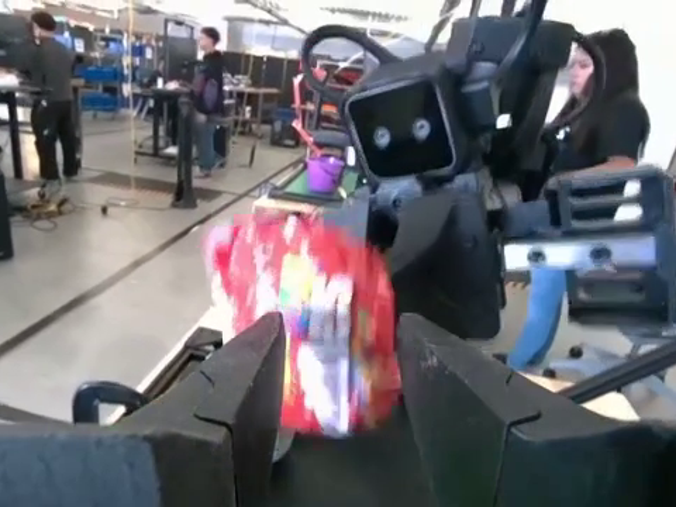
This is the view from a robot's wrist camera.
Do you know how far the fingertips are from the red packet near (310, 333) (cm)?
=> Right now, the red packet near (310, 333) is 2.6 cm from the gripper tips.
